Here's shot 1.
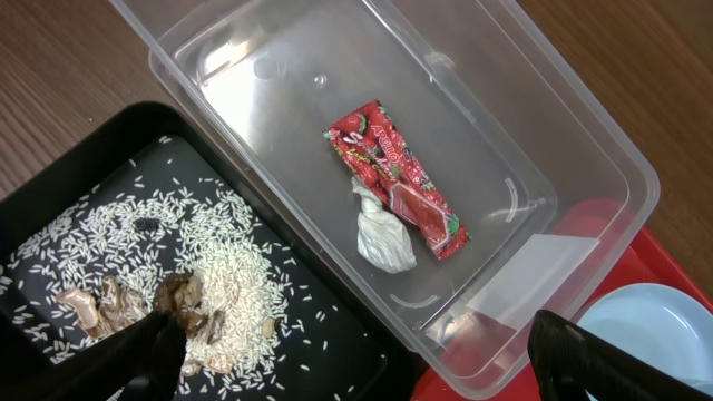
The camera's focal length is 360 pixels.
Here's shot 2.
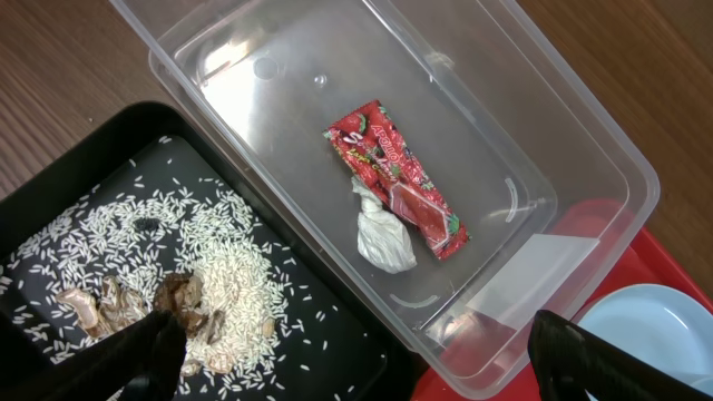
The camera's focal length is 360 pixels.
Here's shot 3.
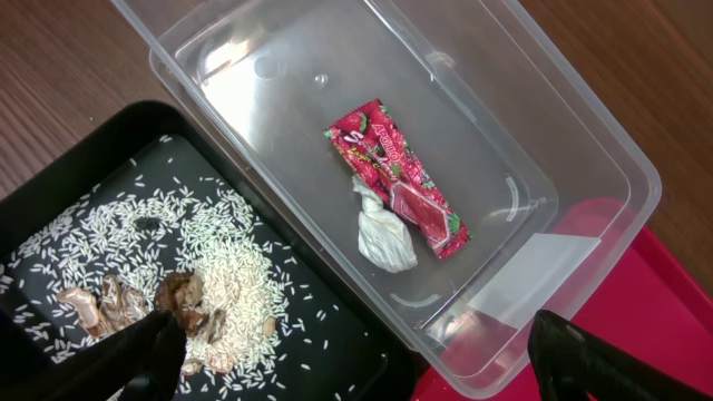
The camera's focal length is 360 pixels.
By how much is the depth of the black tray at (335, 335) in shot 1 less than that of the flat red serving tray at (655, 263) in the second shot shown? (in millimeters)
51
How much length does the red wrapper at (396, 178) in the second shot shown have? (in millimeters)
136
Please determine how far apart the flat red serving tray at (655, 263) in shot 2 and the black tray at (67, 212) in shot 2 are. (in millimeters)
485
